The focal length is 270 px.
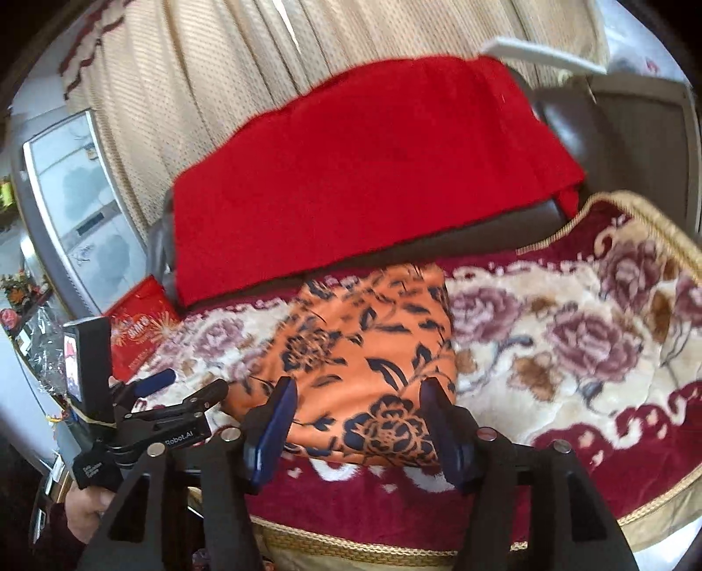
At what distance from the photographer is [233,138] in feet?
2.242

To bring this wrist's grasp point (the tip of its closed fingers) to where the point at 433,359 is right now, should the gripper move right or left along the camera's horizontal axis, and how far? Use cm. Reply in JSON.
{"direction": "right", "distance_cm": 8.1}

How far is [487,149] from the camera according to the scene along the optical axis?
45.4 cm

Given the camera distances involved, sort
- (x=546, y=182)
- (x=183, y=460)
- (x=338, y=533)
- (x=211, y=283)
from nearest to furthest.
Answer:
(x=183, y=460) < (x=338, y=533) < (x=546, y=182) < (x=211, y=283)

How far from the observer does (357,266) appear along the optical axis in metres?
0.607

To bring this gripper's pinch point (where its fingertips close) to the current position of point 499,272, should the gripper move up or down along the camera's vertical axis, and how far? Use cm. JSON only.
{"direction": "up", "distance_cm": 10.2}

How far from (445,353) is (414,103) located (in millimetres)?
532

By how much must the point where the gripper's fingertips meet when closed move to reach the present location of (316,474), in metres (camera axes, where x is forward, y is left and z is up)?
(0.130, 0.044, -0.150)

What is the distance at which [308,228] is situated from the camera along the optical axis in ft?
2.019

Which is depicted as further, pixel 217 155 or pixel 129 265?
pixel 129 265

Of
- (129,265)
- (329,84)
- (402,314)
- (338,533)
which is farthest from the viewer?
(129,265)

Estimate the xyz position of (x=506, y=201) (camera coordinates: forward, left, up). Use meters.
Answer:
(0.479, -0.323, 0.227)

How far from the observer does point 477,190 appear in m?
0.492

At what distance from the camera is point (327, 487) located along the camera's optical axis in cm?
24.5

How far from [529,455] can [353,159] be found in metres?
0.618

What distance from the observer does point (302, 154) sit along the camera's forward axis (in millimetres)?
589

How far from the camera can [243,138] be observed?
66.1cm

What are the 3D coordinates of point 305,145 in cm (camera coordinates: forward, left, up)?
(58.3, 12.6, 41.1)

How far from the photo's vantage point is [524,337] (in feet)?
1.026

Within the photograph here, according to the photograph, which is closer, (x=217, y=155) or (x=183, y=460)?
(x=183, y=460)

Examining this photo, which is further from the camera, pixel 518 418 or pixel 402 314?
pixel 402 314

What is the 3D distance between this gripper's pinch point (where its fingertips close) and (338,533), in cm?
19.9

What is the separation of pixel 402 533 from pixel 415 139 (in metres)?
0.655

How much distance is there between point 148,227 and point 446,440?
160.6cm

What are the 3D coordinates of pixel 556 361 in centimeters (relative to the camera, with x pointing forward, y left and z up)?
(26.0, -24.7, -6.6)

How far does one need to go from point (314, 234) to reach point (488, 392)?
1.649 feet

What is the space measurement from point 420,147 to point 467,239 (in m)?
0.225
